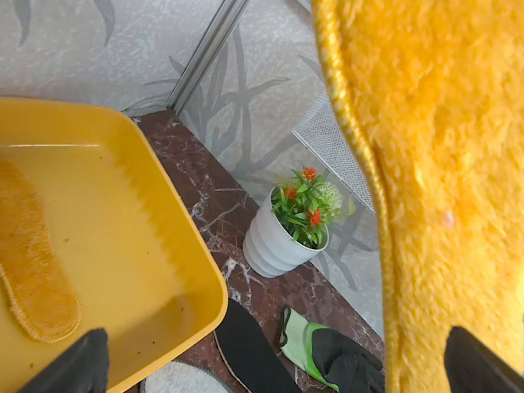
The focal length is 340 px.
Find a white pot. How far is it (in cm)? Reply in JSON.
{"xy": [275, 254], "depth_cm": 54.9}
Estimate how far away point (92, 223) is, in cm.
45.4
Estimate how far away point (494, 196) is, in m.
0.100
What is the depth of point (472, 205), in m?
0.100
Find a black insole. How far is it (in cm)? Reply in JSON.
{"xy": [248, 356], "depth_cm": 46.7}
